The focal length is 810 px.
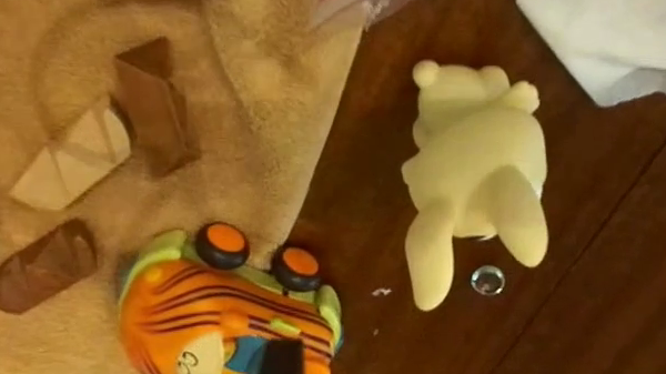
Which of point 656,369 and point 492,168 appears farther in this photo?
point 656,369

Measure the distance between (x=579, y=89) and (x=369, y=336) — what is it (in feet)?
0.622

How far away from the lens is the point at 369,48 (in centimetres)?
38.6

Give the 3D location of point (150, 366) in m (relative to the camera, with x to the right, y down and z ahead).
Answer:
(-0.096, 0.095, 0.428)

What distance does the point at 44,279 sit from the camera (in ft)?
1.484

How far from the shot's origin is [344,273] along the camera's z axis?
1.495ft

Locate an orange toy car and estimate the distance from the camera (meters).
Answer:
(224, 313), 0.415 meters

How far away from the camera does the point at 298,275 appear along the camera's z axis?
0.433 m

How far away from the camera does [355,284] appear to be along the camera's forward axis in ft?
1.505

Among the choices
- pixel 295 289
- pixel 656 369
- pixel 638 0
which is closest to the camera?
pixel 638 0

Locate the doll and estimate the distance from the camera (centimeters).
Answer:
(480, 158), 32.0 centimeters

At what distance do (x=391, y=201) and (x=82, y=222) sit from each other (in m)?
0.166

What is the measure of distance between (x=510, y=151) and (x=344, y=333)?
200 mm

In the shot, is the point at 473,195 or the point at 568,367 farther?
the point at 568,367

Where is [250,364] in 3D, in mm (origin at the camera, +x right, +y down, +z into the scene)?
(-44, 94, 426)

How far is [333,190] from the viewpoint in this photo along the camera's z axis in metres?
0.427

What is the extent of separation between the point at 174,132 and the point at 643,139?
0.228 meters

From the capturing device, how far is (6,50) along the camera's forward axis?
39.3 centimetres

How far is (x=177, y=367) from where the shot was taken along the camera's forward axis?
42.2 centimetres
